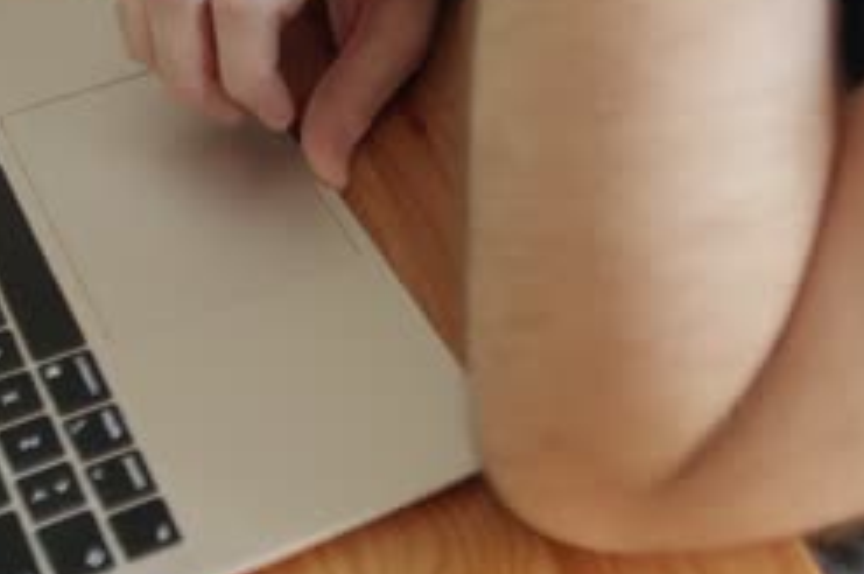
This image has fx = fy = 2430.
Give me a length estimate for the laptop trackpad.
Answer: 13.4 centimeters
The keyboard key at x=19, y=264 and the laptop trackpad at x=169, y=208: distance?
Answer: 6.1 centimeters
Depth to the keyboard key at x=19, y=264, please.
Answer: 88.8 centimeters
